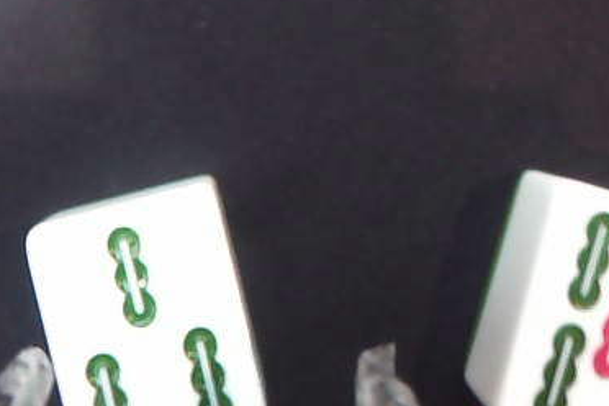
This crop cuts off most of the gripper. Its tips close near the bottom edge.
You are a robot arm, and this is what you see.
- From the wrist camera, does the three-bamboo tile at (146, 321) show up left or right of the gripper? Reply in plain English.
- Relative to my fingers, the three-bamboo tile at (146, 321) is on my left.
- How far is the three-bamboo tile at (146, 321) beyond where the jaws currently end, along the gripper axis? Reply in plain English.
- For the fingertips to be even with the three-bamboo tile at (146, 321), the arm must advance 2.6 cm.
